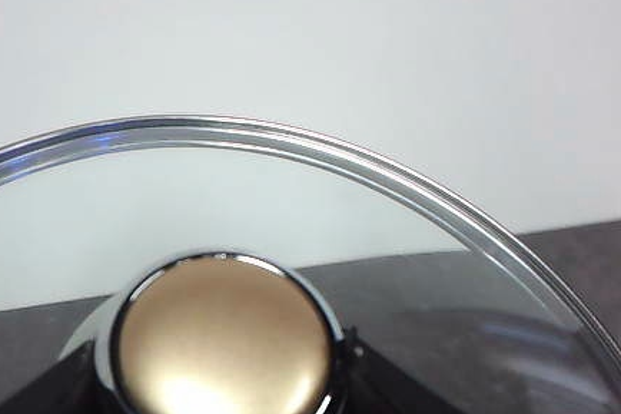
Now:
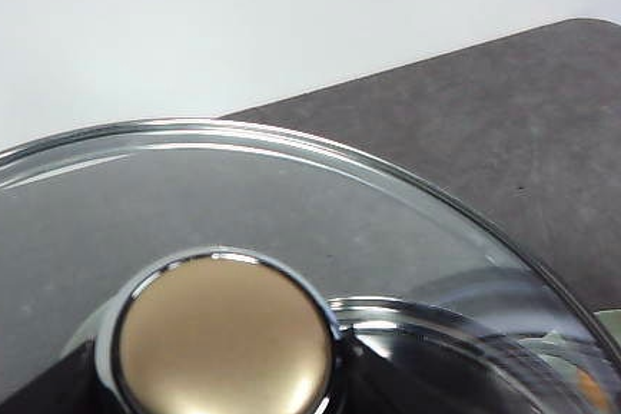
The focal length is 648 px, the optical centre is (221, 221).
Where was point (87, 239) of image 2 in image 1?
hidden
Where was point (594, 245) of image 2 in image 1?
out of view
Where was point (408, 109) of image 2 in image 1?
[550, 266]
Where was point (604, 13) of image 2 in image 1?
out of view
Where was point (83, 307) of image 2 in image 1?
hidden
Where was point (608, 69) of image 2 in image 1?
out of view
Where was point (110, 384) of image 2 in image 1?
on the gripper
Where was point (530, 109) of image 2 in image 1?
out of view
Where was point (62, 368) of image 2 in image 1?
on the gripper
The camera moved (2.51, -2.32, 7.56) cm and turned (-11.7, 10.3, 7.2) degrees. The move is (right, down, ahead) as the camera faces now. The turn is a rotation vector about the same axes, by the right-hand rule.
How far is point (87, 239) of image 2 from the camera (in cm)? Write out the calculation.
Match in image 1: hidden, so can't triangulate
Depth by eye ~ 19.0 cm
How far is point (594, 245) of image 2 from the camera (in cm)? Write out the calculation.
Match in image 1: out of view, so can't triangulate
Depth by eye ~ 63.4 cm
